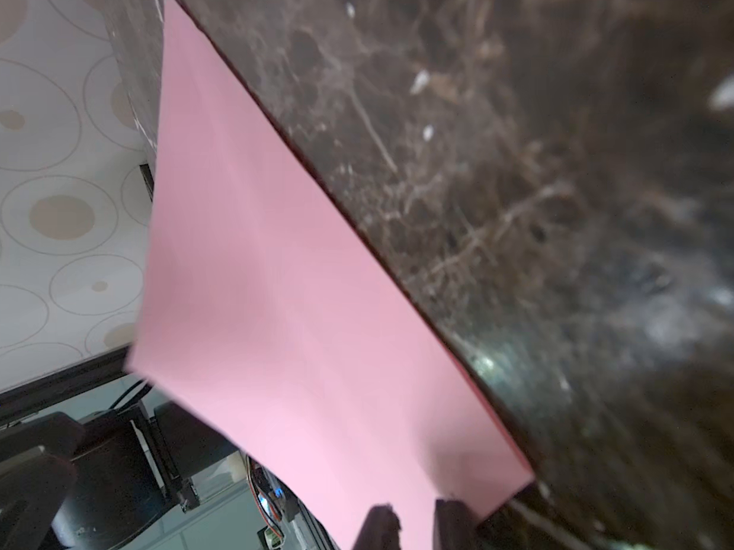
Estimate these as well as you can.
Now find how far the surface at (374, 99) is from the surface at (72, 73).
My estimate is 482 mm.
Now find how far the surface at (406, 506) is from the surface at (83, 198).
My estimate is 537 mm.
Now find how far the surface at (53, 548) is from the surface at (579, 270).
My estimate is 350 mm.
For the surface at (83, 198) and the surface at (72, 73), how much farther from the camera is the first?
Around 75 mm deeper.
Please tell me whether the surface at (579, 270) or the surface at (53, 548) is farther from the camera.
My answer is the surface at (53, 548).
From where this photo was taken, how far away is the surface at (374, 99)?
I'd say 70 mm.
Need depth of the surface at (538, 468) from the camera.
That's 61 mm.
